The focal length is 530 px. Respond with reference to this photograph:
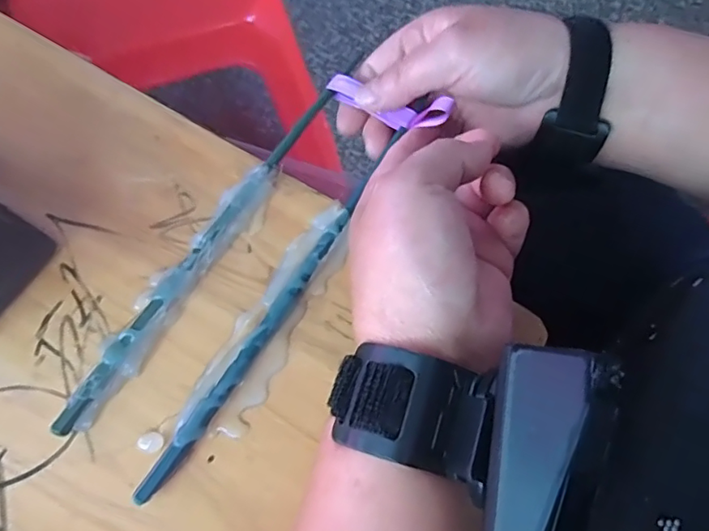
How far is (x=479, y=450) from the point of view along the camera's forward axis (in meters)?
0.164

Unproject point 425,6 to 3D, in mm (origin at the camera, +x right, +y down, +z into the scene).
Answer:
(165, -592, 1210)

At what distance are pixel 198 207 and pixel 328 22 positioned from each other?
1062mm

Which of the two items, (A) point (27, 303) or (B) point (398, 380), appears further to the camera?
(A) point (27, 303)

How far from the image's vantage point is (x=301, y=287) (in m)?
0.253

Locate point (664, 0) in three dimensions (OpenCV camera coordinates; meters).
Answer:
(0.724, -0.619, 1.196)

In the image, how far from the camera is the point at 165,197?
27.7 centimetres

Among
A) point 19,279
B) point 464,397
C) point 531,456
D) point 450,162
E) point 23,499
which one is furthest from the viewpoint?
point 19,279

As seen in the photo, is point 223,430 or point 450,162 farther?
point 223,430

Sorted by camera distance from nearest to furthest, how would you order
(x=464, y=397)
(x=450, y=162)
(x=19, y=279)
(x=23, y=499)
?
(x=464, y=397) → (x=450, y=162) → (x=23, y=499) → (x=19, y=279)

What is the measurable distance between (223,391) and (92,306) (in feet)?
0.259

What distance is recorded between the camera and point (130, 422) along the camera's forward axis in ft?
0.789

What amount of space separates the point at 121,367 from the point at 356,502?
13.1 centimetres

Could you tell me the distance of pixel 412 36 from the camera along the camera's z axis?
28.4 cm

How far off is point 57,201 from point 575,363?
255 mm

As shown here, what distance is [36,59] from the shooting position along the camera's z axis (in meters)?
0.309

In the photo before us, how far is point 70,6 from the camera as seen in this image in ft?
2.228

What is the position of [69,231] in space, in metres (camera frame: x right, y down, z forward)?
(-0.140, -0.017, 0.272)

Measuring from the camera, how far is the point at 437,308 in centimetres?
18.0

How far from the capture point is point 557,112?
267mm

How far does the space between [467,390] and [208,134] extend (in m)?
0.197

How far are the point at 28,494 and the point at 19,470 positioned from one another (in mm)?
11

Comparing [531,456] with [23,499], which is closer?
[531,456]
